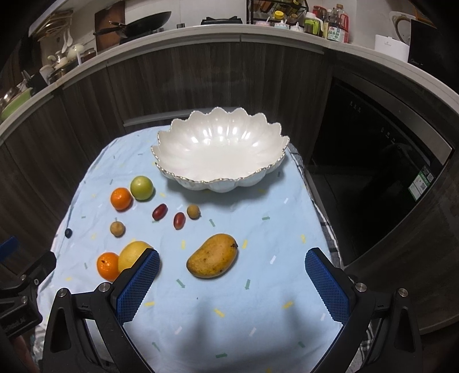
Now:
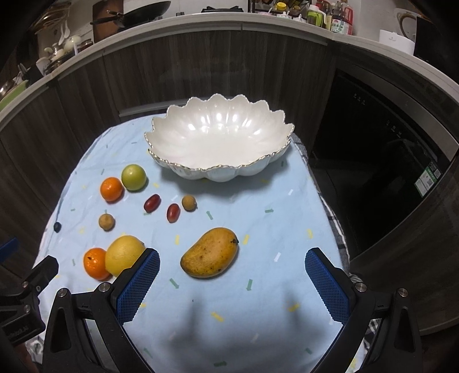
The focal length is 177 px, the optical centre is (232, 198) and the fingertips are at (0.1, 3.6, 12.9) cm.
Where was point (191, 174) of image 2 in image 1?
[195, 186]
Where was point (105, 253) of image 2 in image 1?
[117, 257]
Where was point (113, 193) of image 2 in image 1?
[122, 202]
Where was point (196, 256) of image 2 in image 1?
[200, 259]
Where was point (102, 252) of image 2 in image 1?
[115, 256]
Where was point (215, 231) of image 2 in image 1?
[217, 236]
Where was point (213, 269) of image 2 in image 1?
[215, 270]
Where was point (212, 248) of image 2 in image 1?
[214, 251]
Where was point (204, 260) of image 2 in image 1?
[207, 262]
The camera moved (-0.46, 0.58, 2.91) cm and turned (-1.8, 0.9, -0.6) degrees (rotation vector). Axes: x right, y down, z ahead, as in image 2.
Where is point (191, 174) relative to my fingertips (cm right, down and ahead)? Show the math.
Same point in image 1: (195, 186)
Lens distortion: small
Without the rotation = (195, 186) rotated by (1.8, -0.9, 0.6) degrees = (192, 180)
Shift in y = 180 − 174 = 6 px, too small to triangulate
Depth ≈ 25.0 cm
Right of the camera = (x − centre x) × depth ÷ focal length = (191 − 232) × 25.0 ÷ 177 = -5.8 cm
Down from the camera = (y − centre y) × depth ÷ focal length = (174 − 198) × 25.0 ÷ 177 = -3.4 cm
Offset = (right, down, depth) − fingertips = (-5.8, -3.4, 25.0) − (0.1, 3.6, 12.9) = (-5.9, -7.0, 12.1) cm
If I closed now, would that point be between the fingertips? no
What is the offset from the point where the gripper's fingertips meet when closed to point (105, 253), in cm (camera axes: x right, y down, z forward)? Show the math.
Same point in image 1: (117, 257)
Lens distortion: too large to triangulate
Depth ≈ 19.0 cm
Right of the camera ≈ -17.6 cm
Down from the camera ≈ 7.6 cm
Offset = (right, down, depth) − fingertips = (-17.6, 7.6, 19.0) − (0.1, 3.6, 12.9) = (-17.7, 4.0, 6.1) cm
If I closed now, would that point be between the fingertips? no
